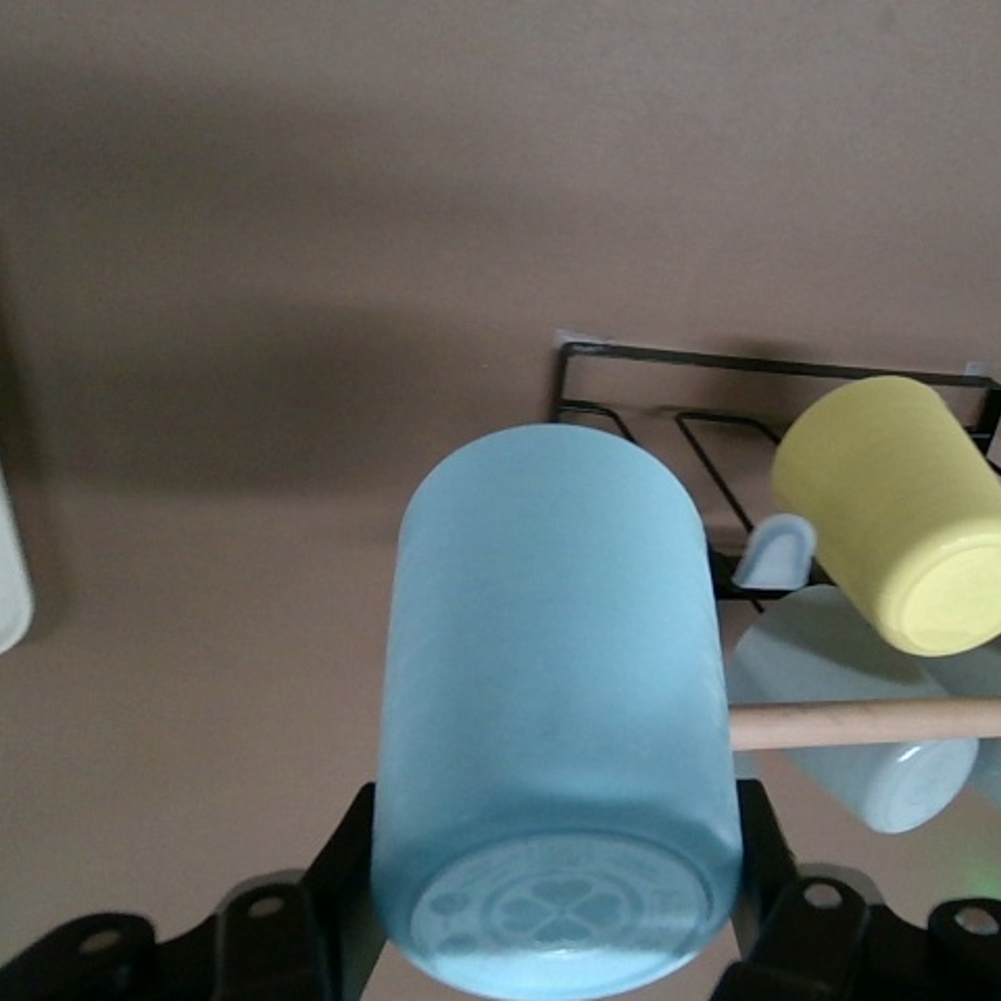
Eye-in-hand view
If the light blue cup at 557,828 and the yellow cup at 929,547 traded places in a tray, with the light blue cup at 557,828 moving to where the yellow cup at 929,547 is, which way in the image would the light blue cup at 557,828 move, right or left?

Right

Scanning upward from the bottom edge of the image, which of the light blue cup at 557,828 or the yellow cup at 929,547 do you hit last?

The yellow cup

Which is safer from a crop that removes the bottom part of the photo, the yellow cup at 929,547 or the light blue cup at 557,828?

The yellow cup

Reading the scene right to left like a line of text, which comes first, the yellow cup at 929,547 or the light blue cup at 557,828?

The yellow cup

Consider two claims. First: the yellow cup at 929,547 is farther from the lens than the light blue cup at 557,828. Second: the light blue cup at 557,828 is farther from the lens than the yellow cup at 929,547. Which one is correct, the first claim or the second claim?

The first claim

